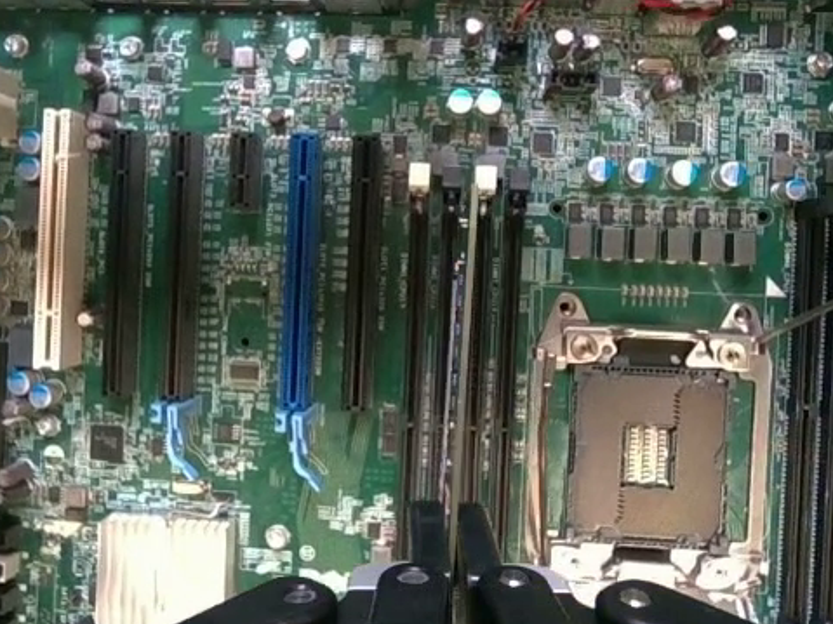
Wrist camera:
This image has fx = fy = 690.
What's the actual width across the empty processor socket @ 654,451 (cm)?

roughly 4.8 cm

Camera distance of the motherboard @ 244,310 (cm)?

It's about 23.4 cm away.

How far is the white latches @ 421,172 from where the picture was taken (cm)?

It's roughly 21.1 cm from the lens.

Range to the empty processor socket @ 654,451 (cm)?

About 22.4 cm.

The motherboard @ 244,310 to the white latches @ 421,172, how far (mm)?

Best guess: 78 mm.

